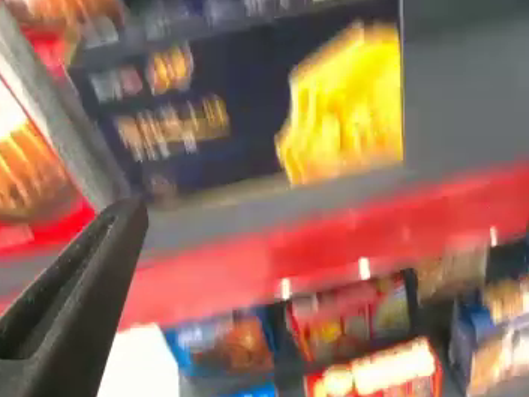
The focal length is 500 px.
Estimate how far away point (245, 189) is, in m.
0.289
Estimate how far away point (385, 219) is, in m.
0.280
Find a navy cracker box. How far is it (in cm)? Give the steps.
Pixel: (240, 89)
Endpoints: (82, 104), (399, 65)
Apparent size = √((399 − 82)² + (104 − 65)²) = 319 px
Actual size ≈ 15.4 cm
Distance = focal length × actual size / apparent size = 500 × 15.4 / 319 = 24.1 cm
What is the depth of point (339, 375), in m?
0.561
